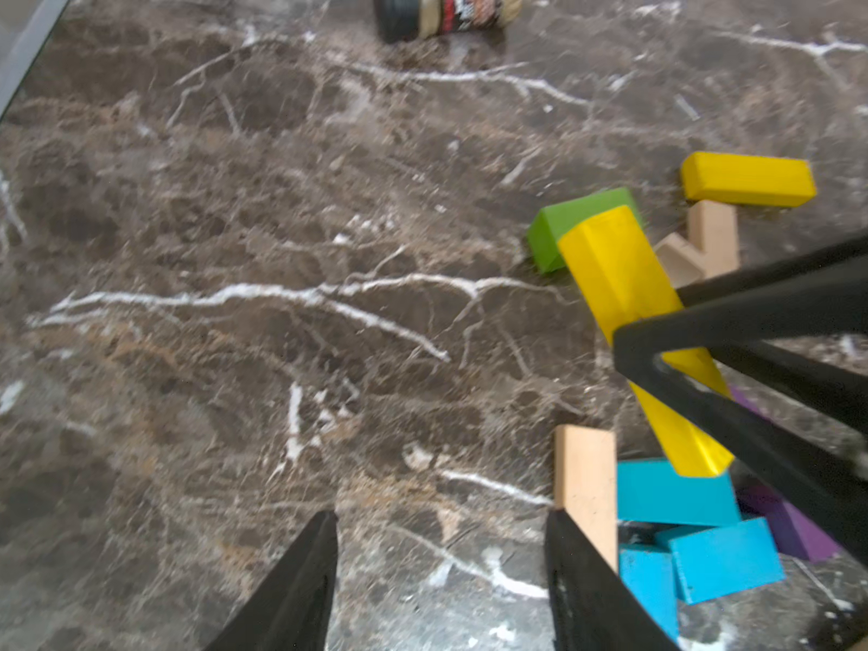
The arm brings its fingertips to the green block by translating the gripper 7.2 cm right, 4.2 cm up and 16.1 cm forward.
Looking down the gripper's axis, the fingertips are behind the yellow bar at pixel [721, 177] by 21.4 cm.
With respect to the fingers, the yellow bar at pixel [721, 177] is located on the right.
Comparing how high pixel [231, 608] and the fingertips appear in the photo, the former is lower.
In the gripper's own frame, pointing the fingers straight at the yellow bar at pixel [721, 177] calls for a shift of 20.2 cm right and 5.8 cm up.
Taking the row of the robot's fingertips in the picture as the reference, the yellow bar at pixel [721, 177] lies above it.
